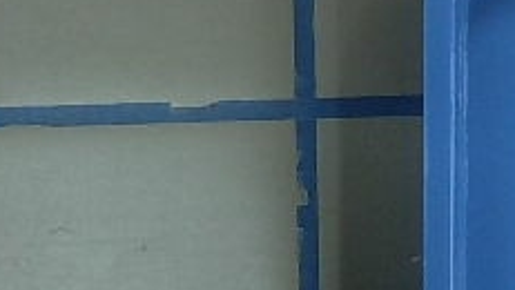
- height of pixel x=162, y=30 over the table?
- It's 0.0 cm up.
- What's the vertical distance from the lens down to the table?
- It's 49.0 cm up.
